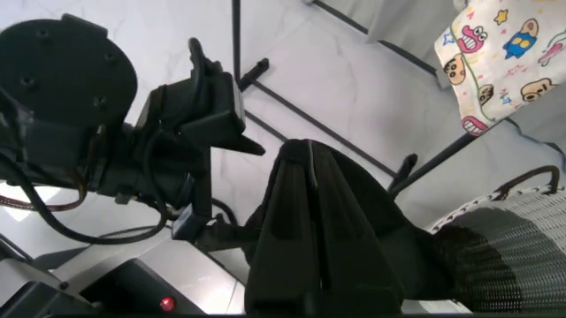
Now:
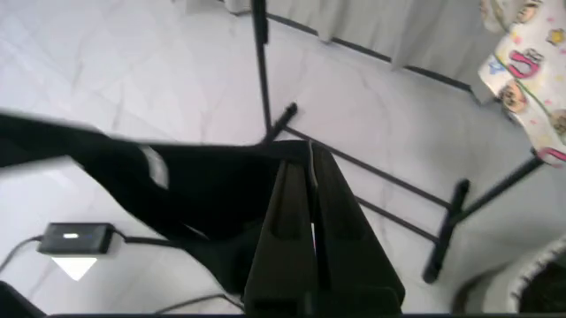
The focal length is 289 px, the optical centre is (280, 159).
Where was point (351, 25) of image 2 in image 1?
out of view
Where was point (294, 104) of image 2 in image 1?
[266, 60]
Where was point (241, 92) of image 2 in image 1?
[214, 40]
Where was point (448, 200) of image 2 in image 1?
[396, 170]
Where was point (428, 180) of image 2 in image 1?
[381, 150]
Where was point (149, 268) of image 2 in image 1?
[100, 201]
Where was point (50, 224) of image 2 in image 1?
out of view
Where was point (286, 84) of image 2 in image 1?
[261, 39]
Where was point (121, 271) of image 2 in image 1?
[70, 201]
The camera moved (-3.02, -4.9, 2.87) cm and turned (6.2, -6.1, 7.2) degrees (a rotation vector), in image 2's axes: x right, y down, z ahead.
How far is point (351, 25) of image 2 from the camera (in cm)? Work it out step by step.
Same point in image 1: out of view, so can't triangulate
Estimated depth ≈ 137.7 cm
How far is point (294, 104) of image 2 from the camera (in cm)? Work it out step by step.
Same point in image 1: (266, 60)
Lens distortion: small
With the camera's turn undone = (266, 60) rotated by (-6.2, 6.1, -7.2) degrees = (287, 94)
Disparity in y = 94 − 104 = -10 px
Pixels from centre = 94 − 159 = -65 px
Depth = (focal length × move down − pixels from centre × move ahead) ÷ disparity = (289 × (-4.9) − (-65) × 2.87) ÷ (-10) = (-1416.1 − (-186.55)) ÷ (-10) = -1229.55 ÷ (-10) = 123.0 cm
